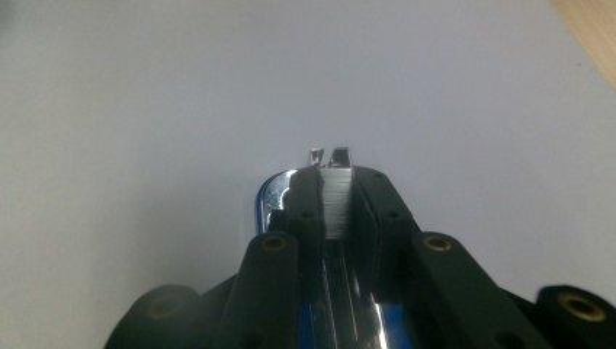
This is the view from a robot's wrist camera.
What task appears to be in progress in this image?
The gripper appears to be grasping or handling a shiny metal object that resembles a stapler.

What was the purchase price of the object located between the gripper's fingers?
The price of the object cannot be determined from the photo.

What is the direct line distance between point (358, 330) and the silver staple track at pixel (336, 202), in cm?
3.7

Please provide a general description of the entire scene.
Black gripper fingers extend from the bottom of the view and close around a shiny metallic object with blue parts, which resembles a stapler. Beneath it is a plain, pale surface that is otherwise largely empty. A light wood-coloured area is visible in the upper right corner.

